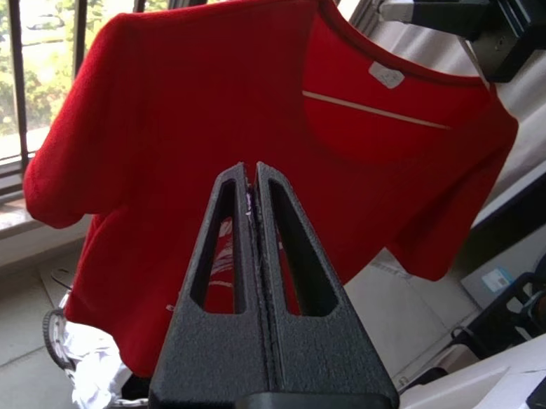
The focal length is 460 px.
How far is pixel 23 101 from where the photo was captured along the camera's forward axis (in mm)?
967

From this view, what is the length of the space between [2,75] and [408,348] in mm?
1556

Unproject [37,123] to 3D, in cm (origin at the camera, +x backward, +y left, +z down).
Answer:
(-105.1, 58.1, -20.0)

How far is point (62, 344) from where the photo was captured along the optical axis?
0.93 metres

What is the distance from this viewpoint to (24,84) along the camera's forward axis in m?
0.94

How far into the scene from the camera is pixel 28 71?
92.5 centimetres

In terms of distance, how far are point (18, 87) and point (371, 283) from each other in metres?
1.39

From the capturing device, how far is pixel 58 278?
4.434 ft

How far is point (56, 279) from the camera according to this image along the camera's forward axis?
134.7 cm

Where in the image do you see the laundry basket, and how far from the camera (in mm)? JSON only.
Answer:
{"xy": [48, 335], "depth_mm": 946}

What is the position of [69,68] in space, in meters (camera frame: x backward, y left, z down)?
(-0.982, 0.465, -0.311)

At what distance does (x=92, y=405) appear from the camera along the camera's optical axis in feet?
2.93

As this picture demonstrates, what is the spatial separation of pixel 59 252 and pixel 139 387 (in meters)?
0.60

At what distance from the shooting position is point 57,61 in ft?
3.11
